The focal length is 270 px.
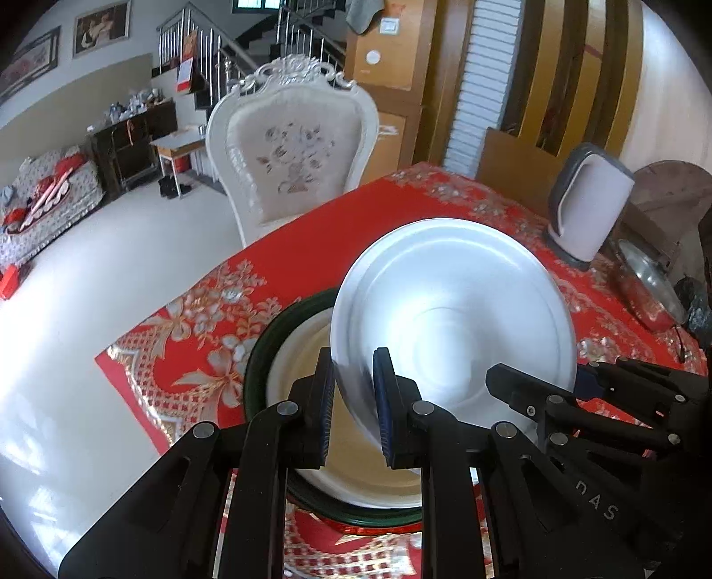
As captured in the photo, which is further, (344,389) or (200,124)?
(200,124)

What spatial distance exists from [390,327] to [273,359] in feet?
0.25

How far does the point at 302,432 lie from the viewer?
72 mm

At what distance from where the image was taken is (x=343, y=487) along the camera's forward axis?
4.44 inches

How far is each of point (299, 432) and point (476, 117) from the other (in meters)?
1.18

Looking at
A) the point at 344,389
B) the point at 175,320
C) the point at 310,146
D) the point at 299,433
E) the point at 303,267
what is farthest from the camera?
the point at 310,146

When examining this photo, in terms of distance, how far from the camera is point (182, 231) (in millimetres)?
1598

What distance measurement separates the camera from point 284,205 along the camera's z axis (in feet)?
2.50

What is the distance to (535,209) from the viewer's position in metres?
0.88

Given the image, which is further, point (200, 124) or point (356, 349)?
point (200, 124)

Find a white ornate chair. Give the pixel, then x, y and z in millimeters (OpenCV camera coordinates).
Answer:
(289, 152), at (-172, -381, 667)

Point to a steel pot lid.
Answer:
(650,285)

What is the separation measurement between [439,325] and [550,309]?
6.8 cm

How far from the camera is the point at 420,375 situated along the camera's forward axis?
149 millimetres

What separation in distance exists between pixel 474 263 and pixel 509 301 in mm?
32

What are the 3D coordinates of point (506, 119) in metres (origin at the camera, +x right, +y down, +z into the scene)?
(0.601, -0.677, 0.797)

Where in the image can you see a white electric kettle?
(588, 205)

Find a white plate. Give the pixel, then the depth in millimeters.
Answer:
(459, 307), 157 millimeters

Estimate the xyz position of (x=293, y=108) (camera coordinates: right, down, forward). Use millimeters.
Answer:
(-158, -484, 595)

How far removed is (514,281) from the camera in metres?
0.14

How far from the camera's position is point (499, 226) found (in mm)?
489
